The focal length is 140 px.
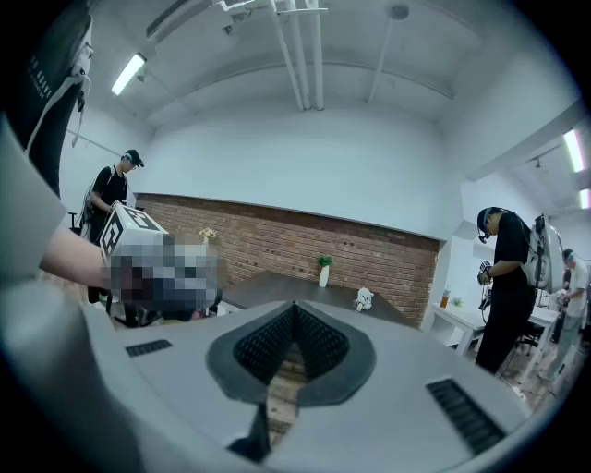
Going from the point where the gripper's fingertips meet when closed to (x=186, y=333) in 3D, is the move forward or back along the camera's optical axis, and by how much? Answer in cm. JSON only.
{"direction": "back", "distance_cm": 5.9}

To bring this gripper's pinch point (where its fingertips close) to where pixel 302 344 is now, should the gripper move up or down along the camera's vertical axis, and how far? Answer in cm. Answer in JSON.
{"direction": "down", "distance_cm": 3.2}

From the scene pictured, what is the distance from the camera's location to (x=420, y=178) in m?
1.19

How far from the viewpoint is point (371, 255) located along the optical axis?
1.34 m

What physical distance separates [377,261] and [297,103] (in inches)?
85.33

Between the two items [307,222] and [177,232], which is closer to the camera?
[307,222]

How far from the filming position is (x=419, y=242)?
1256mm

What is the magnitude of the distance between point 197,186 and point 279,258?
1.49 m

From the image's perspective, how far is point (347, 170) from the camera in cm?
132.4

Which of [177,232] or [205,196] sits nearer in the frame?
[205,196]

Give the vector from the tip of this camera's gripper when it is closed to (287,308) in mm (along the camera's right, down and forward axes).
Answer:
(0, 6, -6)

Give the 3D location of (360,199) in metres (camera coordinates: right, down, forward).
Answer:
(0.634, -0.331, 1.278)

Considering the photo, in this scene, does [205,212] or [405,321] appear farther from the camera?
[205,212]

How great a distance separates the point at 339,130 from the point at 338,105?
19.00 inches

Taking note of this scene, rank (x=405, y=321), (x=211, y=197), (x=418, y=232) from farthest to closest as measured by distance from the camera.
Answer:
(x=211, y=197)
(x=418, y=232)
(x=405, y=321)

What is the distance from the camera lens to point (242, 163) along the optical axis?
59.99 inches

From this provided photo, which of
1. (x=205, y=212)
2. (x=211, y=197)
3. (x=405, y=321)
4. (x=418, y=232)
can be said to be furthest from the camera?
(x=205, y=212)

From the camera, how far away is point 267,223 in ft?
5.08

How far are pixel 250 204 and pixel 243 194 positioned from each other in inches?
5.91

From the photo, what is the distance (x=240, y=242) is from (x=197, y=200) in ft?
3.28

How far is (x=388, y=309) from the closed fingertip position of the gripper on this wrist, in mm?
1186

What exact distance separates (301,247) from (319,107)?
5.806 ft

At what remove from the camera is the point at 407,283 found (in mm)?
1240

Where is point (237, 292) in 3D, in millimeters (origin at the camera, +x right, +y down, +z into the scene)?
(-367, 376, 802)

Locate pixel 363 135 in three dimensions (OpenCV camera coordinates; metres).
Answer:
(0.782, -1.133, 1.334)

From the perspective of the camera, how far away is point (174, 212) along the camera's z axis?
1.83 meters

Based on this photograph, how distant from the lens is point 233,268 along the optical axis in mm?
1556
